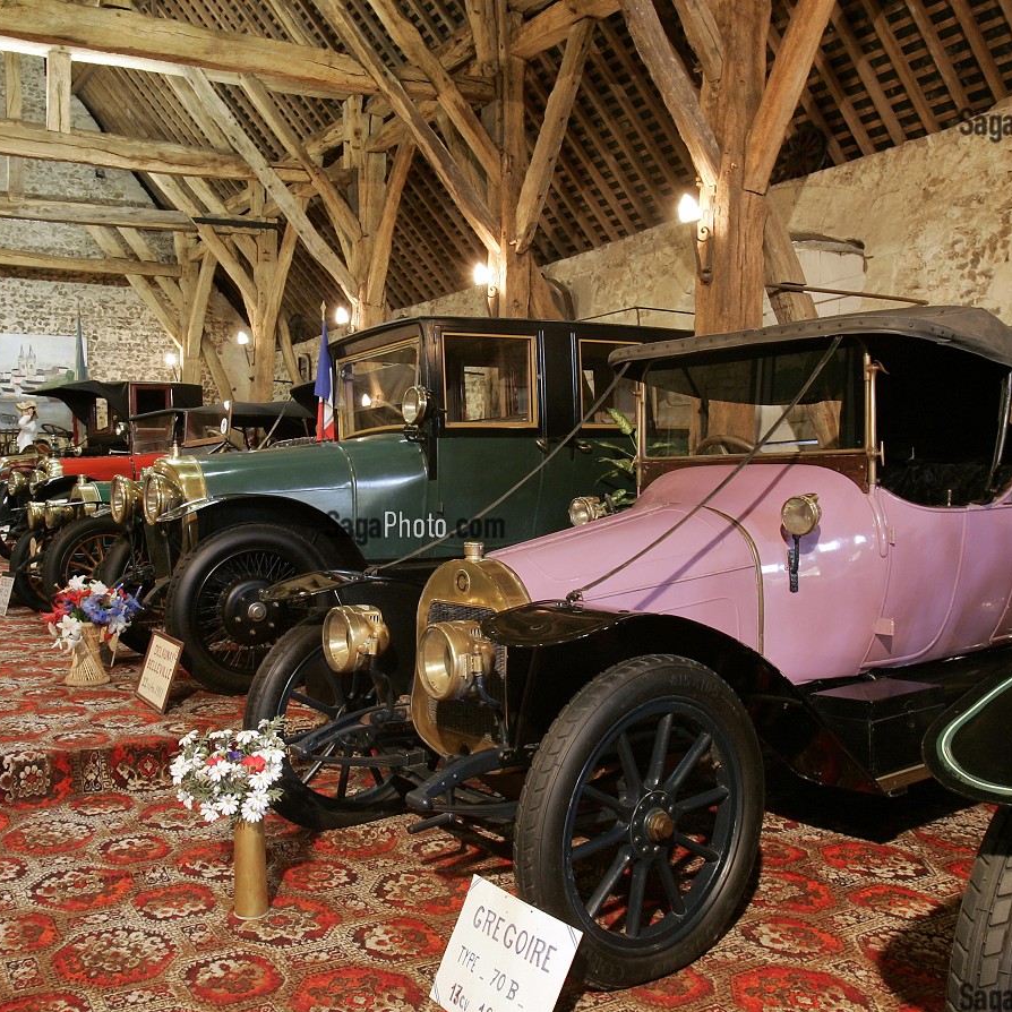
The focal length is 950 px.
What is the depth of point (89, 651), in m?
4.824
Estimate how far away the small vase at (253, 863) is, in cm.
255.1
